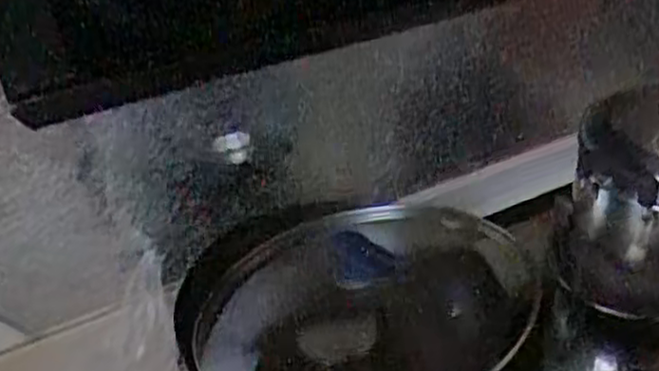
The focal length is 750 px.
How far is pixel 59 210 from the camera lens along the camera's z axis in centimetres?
86.9

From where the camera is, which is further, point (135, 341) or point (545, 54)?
point (545, 54)

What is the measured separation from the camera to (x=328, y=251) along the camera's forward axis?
0.892 metres

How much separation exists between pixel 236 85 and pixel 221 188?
0.627ft

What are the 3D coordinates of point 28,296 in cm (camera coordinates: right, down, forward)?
(-34.7, 12.8, 88.1)

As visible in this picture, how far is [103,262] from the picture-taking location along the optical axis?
0.926 metres

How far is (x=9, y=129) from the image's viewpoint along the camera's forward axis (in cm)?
77.9

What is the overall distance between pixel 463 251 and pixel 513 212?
20.5cm

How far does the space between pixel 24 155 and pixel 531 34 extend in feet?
2.029

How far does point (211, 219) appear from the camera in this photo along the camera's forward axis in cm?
97.4

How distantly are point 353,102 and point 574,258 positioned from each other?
36.5cm

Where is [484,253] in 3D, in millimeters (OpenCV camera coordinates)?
(199, 88, 955)

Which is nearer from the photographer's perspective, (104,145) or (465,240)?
(104,145)

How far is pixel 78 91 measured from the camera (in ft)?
2.188

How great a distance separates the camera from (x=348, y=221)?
88.2cm

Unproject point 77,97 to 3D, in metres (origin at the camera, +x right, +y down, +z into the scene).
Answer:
(-0.225, -0.079, 0.681)

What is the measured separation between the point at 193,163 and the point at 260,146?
0.274 ft

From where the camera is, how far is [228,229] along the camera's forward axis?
3.280 feet

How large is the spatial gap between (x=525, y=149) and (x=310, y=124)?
405 millimetres

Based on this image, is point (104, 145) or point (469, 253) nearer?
point (104, 145)

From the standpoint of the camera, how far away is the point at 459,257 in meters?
0.944
